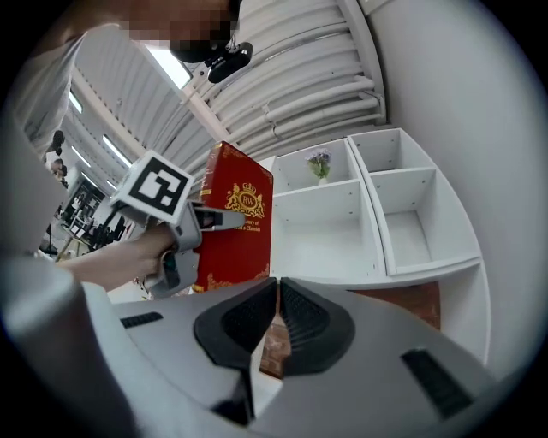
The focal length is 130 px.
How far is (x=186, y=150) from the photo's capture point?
194.2 centimetres

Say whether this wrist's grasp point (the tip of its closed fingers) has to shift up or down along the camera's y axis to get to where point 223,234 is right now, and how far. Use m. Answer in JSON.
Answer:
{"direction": "up", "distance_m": 0.022}

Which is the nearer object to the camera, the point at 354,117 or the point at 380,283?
the point at 380,283

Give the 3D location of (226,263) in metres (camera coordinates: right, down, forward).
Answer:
(-0.087, 0.083, 0.210)

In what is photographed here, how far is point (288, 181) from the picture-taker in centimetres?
83.3

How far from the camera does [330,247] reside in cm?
55.1

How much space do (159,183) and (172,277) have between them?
0.361 feet

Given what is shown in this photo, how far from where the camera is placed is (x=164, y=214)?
105mm

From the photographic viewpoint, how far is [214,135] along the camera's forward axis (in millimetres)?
1453

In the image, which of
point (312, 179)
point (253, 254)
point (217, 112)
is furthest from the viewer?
point (217, 112)

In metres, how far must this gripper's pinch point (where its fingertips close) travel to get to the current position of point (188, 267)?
0.114

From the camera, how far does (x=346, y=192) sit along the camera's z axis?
436 millimetres

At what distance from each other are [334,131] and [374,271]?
4.228 feet

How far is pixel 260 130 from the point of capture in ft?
4.110

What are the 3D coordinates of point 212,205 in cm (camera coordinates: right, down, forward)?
(-10.6, -1.8, 20.2)

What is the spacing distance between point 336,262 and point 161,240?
0.572 metres

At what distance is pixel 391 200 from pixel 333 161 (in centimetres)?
36.5

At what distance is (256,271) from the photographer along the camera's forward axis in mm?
269

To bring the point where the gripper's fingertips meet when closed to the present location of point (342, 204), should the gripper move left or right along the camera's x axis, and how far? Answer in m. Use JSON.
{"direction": "right", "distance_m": 0.277}

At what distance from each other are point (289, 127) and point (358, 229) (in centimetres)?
107.4

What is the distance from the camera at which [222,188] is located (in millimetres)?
218

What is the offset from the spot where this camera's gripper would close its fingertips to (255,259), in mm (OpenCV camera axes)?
(-39, 41, 166)

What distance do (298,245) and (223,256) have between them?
0.476 m

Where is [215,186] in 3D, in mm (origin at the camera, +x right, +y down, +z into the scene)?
(-105, -51, 207)

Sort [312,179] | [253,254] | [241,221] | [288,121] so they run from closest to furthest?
[241,221]
[253,254]
[312,179]
[288,121]

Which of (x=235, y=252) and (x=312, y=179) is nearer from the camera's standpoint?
(x=235, y=252)

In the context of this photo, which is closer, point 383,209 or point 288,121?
point 383,209
